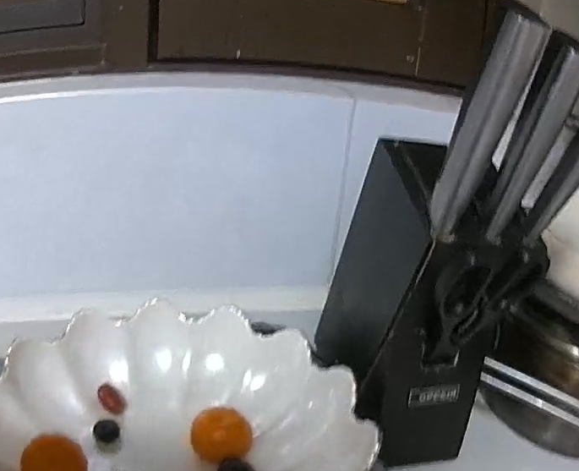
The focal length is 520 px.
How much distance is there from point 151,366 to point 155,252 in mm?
106

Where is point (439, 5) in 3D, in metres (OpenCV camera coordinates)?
(0.155, -0.246, 0.493)

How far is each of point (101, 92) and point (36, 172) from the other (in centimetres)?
8.7

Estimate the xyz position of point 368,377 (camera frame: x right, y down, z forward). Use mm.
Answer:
(57, 99, 357)

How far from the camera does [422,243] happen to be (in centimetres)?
28.7

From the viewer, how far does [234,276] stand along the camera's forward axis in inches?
19.24

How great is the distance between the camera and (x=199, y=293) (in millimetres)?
483

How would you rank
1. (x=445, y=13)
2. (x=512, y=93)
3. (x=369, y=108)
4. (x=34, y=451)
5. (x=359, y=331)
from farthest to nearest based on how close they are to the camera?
(x=445, y=13), (x=369, y=108), (x=359, y=331), (x=34, y=451), (x=512, y=93)

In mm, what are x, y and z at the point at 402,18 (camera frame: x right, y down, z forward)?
(115, -226, 493)

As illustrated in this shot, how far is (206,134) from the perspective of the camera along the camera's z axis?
43.0 cm

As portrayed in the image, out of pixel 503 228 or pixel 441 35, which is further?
pixel 441 35

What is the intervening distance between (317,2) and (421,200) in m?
0.270

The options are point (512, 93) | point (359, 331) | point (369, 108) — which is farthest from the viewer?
point (369, 108)

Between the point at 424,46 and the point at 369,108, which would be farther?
the point at 424,46

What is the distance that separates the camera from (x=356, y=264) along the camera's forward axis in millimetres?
389

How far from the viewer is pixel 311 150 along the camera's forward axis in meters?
0.457

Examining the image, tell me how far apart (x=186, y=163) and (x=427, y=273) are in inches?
9.16

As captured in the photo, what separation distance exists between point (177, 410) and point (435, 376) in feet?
0.665

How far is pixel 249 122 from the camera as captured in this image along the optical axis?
0.435 metres

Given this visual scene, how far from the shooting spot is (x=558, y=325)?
1.229 feet

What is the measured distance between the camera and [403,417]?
350 mm

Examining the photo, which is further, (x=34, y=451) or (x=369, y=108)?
(x=369, y=108)

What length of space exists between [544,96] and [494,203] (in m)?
0.071
